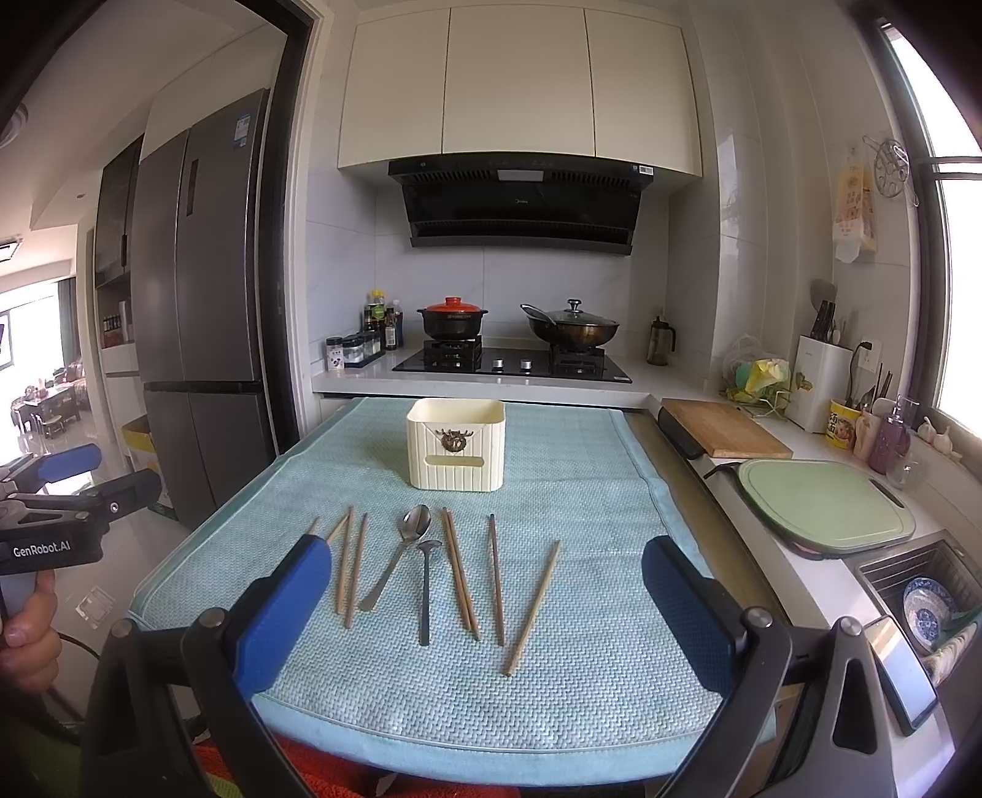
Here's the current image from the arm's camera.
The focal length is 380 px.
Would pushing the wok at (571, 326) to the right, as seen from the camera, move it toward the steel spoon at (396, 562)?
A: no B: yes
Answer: A
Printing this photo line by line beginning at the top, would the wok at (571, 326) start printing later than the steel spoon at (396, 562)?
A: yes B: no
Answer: B
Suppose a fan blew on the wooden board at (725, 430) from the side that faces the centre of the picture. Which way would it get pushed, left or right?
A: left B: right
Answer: B
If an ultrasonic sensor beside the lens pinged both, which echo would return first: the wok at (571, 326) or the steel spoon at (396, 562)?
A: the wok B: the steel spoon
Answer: B
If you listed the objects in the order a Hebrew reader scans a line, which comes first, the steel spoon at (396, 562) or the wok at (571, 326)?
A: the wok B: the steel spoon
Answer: A
